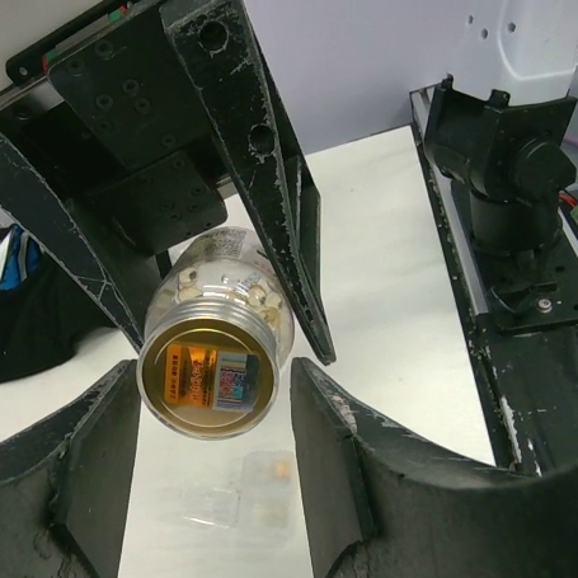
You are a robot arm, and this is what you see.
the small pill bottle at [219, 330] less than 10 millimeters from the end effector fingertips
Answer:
No.
